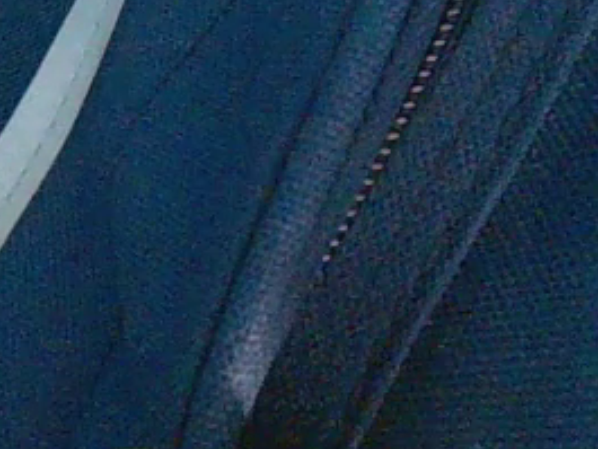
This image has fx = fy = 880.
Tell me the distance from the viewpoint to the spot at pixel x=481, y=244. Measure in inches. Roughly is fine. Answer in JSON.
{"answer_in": 4}
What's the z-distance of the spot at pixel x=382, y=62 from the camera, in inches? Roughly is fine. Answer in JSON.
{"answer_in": 3}
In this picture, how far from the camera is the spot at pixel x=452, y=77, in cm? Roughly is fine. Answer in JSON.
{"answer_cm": 9}
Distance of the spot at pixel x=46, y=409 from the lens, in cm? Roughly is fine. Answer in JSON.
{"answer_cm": 11}
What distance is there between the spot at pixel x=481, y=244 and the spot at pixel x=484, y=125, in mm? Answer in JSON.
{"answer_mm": 13}
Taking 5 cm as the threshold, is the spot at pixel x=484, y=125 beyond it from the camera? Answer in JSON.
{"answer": true}
